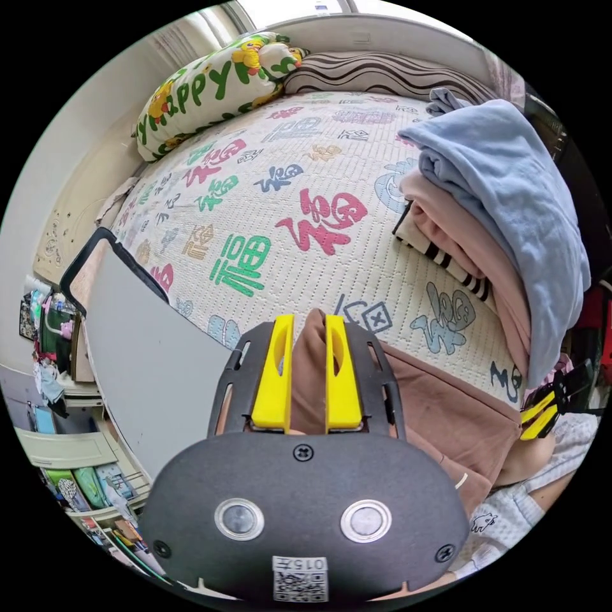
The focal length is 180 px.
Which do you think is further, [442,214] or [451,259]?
[451,259]

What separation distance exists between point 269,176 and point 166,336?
1.203 feet

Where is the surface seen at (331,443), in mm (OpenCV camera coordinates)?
(8, 41, 47)

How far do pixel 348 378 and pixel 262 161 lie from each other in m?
0.454

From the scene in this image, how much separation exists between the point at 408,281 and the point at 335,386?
185mm

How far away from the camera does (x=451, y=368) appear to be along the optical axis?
0.170 meters

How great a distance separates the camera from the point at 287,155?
11.74 inches

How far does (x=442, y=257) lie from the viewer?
18.2cm

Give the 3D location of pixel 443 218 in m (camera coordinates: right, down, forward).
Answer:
(0.147, -0.101, 0.144)

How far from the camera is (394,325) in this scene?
196 millimetres

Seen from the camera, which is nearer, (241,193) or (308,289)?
(308,289)

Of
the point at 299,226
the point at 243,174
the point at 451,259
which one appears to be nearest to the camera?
the point at 451,259

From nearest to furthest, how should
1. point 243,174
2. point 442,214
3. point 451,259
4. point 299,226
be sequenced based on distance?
point 442,214
point 451,259
point 299,226
point 243,174

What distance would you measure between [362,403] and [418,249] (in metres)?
0.212

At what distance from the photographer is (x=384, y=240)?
21.7 centimetres

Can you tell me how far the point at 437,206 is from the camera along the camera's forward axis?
0.141 meters

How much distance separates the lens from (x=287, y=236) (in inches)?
9.84

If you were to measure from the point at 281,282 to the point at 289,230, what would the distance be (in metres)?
0.083

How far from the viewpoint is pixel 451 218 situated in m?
0.138

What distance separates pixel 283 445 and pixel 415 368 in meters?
0.180

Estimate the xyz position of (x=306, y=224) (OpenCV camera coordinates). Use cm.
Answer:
(-0.1, -13.0, 24.7)

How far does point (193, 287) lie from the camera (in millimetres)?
276

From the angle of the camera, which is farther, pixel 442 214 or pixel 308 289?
pixel 308 289
